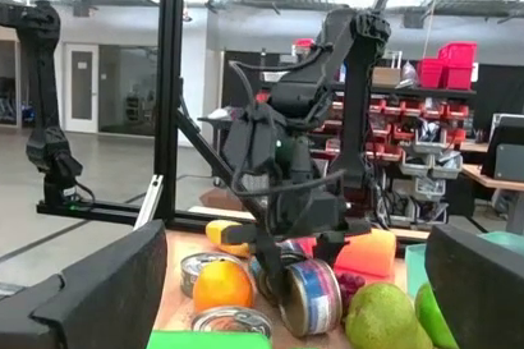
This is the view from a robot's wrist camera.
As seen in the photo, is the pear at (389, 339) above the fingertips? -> no
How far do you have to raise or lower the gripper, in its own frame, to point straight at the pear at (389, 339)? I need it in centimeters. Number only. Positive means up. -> -24.8
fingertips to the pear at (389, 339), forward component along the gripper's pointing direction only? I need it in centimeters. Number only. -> 22.7
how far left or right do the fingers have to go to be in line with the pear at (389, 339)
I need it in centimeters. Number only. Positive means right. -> 12.4
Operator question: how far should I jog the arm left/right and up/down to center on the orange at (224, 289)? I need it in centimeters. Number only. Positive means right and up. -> [-4.4, -23.7]
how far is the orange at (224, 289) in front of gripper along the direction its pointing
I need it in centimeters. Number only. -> 29.3
